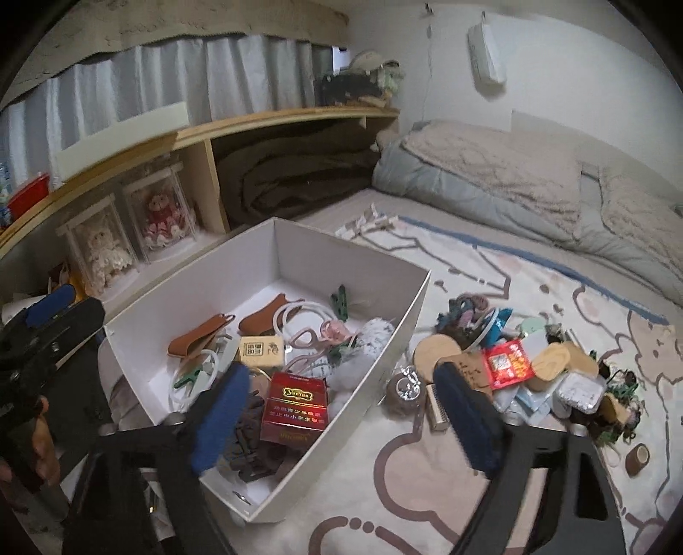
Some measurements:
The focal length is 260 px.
1. Which is at less depth: the yellow card at (261,350) or the white box at (299,248)?
The yellow card.
2. Checking: how far is the white box at (299,248) from the green clip at (340,299)?
0.104 m.
3. Distance from the spot at pixel (369,70) to the red cigarette pack at (295,406)?
1.240 m.
